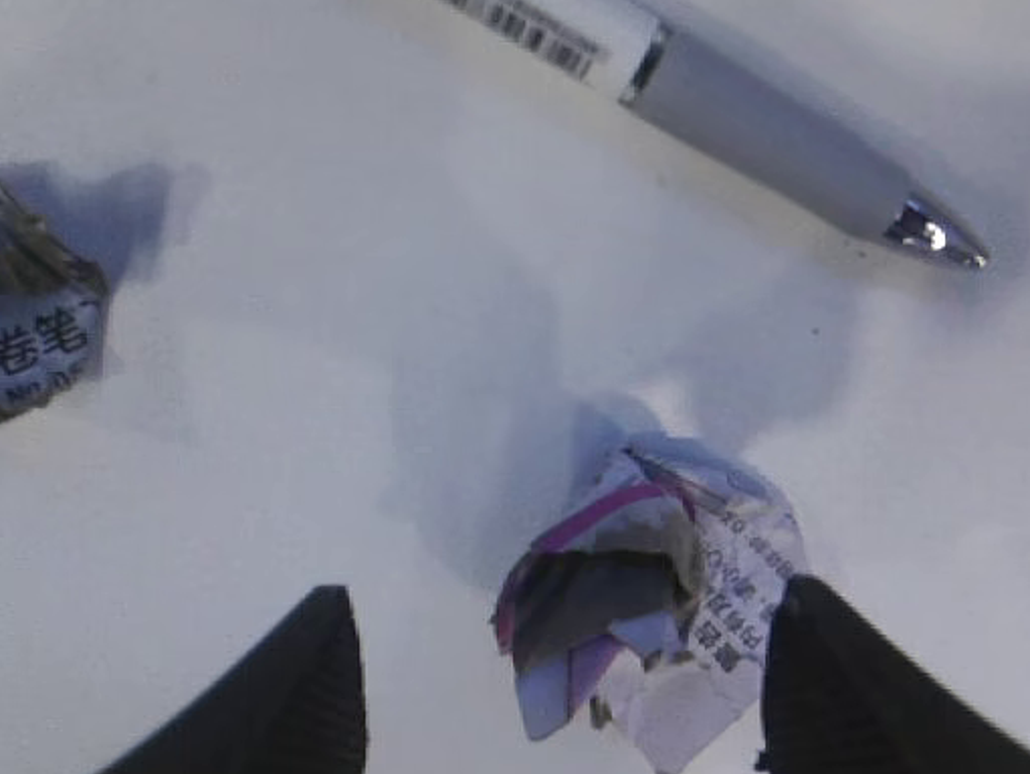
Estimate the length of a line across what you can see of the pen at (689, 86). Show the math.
True size ≈ 1.2 cm
Opposite edges: (665, 129), (712, 47)
Apparent size = √((712 − 665)² + (129 − 47)²) = 95 px
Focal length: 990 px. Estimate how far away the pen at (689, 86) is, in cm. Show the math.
Distance = focal length × true size / apparent size = 990 × 1.2 / 95 = 12.5 cm
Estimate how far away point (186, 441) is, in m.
0.154
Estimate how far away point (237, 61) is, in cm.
13.6
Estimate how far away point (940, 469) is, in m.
0.157
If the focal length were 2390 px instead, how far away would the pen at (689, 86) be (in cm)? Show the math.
Distance = focal length × true size / apparent size = 2390 × 1.2 / 95 = 30.2 cm
